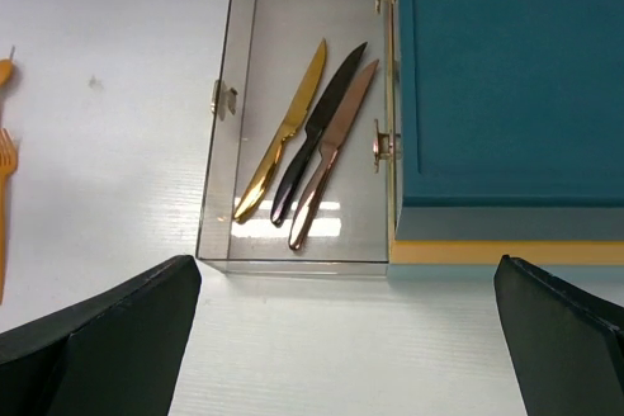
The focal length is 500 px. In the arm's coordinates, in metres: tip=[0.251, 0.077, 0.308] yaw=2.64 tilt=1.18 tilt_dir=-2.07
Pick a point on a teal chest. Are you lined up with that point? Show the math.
Teal chest: pixel (563, 47)
Going straight down, the gripper lands at: (357, 331)
Gap right in the picture ≈ 0.112 m
Gap up in the picture ≈ 0.129 m
Picture right, in the arm's axes = (cos(yaw), sin(yaw)) = (cos(2.64), sin(2.64)) = (-0.877, 0.481)
Picture up, in the arm's axes = (-sin(yaw), cos(yaw)) = (-0.481, -0.877)
Move = gap right * picture right + gap up * picture up = 0.112 * (-0.877, 0.481) + 0.129 * (-0.481, -0.877) = (-0.160, -0.059) m
Goal = tip + move = (0.251, 0.077) + (-0.160, -0.059) = (0.091, 0.018) m
Length of the move = sqrt((-0.160)^2 + (-0.059)^2) = 0.171 m
Lined up (within 0.02 m)? 0.171 >= 0.02, so no
